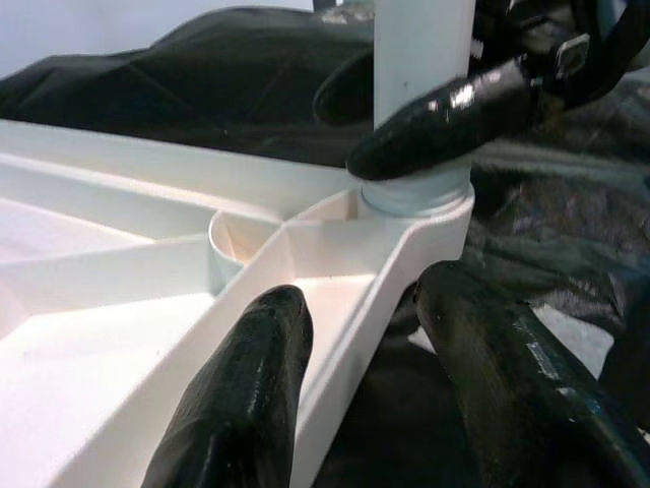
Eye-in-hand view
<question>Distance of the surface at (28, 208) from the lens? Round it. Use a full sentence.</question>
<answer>The surface at (28, 208) is at a depth of 27 centimeters.</answer>
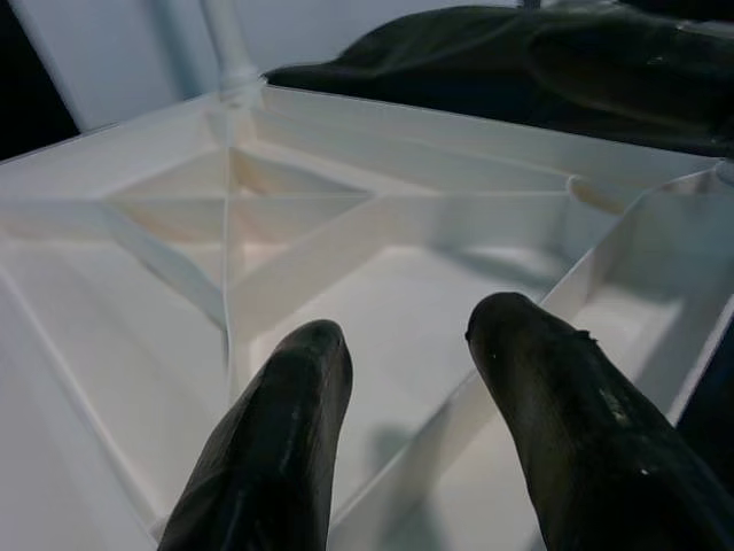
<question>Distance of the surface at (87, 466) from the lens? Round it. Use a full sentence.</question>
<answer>The surface at (87, 466) is at a depth of 15 centimeters.</answer>
